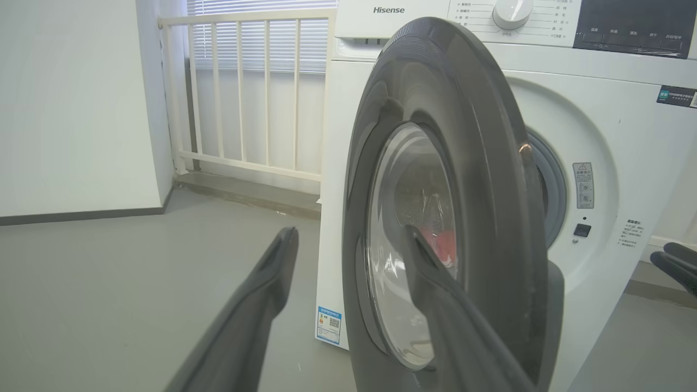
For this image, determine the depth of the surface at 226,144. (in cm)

156.0

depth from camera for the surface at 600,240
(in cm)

43.2

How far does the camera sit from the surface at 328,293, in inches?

25.2

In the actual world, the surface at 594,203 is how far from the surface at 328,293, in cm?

55.4

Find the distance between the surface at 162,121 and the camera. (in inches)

55.8

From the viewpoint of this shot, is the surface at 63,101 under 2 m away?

yes

